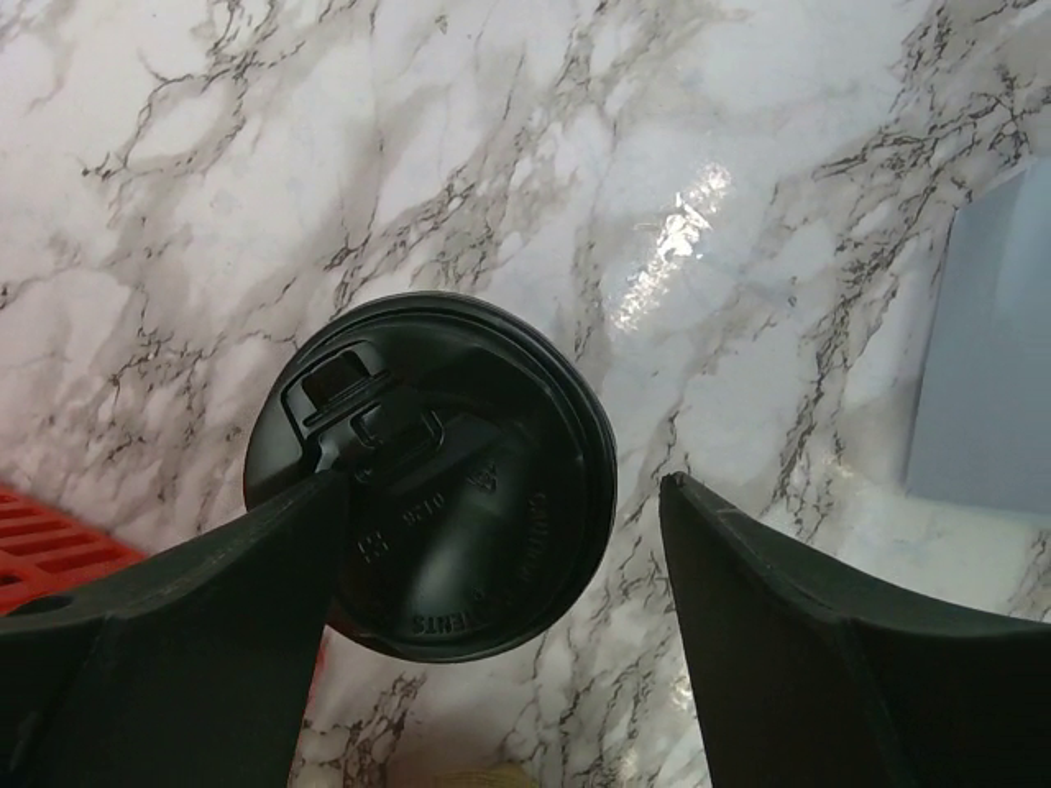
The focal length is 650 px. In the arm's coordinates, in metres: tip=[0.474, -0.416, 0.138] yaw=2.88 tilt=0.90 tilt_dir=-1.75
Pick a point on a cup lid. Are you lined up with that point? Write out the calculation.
Cup lid: at (477, 491)
Where the gripper would land, going straight down: (502, 482)
Offset right in the picture ≈ -0.006 m
Offset up in the picture ≈ -0.003 m
Picture right, in the arm's axes = (cos(yaw), sin(yaw)) = (cos(2.88), sin(2.88)) = (-0.966, 0.259)
Picture up, in the arm's axes = (-sin(yaw), cos(yaw)) = (-0.259, -0.966)
Move = offset right × picture right + offset up × picture up = -0.006 × (-0.966, 0.259) + (-0.003) × (-0.259, -0.966) = (0.007, 0.001) m
Target = tip + move = (0.474, -0.416) + (0.007, 0.001) = (0.481, -0.415) m
Distance to move = √(0.007² + 0.001²) = 0.007 m
Lined up (within 0.02 m)? 0.007 < 0.02, so yes
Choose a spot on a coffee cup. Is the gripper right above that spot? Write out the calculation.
Coffee cup: at (460, 435)
Where the gripper would land, going straight down: (502, 482)
Offset right in the picture ≈ -0.009 m
Offset up in the picture ≈ 0.011 m
Picture right, in the arm's axes = (cos(yaw), sin(yaw)) = (cos(2.88), sin(2.88)) = (-0.966, 0.259)
Picture up, in the arm's axes = (-sin(yaw), cos(yaw)) = (-0.259, -0.966)
Move = offset right × picture right + offset up × picture up = -0.009 × (-0.966, 0.259) + 0.011 × (-0.259, -0.966) = (0.006, -0.013) m
Target = tip + move = (0.474, -0.416) + (0.006, -0.013) = (0.480, -0.429) m
Distance to move = √(0.006² + (-0.013)²) = 0.014 m
Lined up (within 0.02 m)? 0.014 < 0.02, so yes
